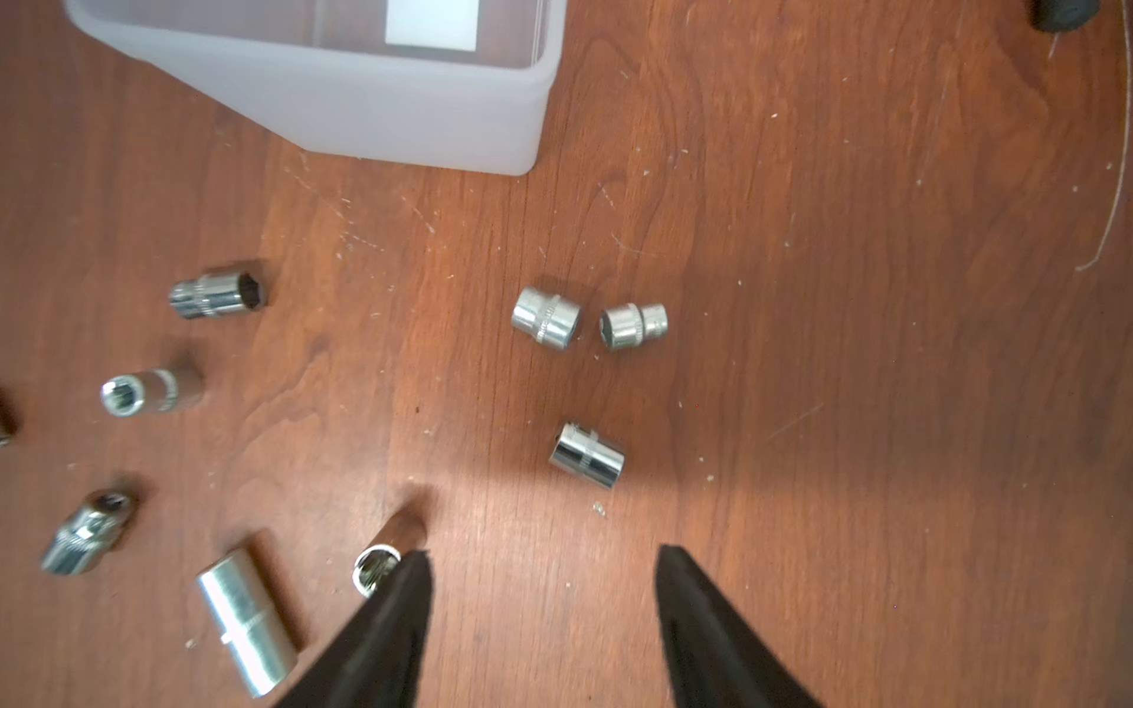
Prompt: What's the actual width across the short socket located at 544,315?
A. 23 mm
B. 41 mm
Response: A

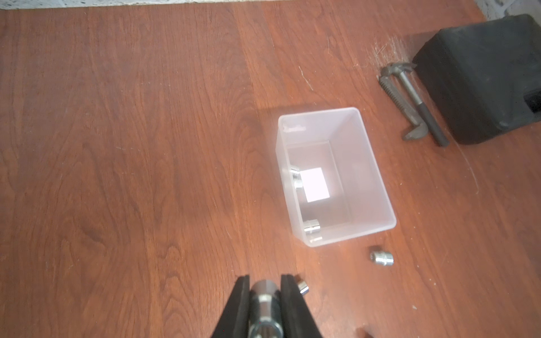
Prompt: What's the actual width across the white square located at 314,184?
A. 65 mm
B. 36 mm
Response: B

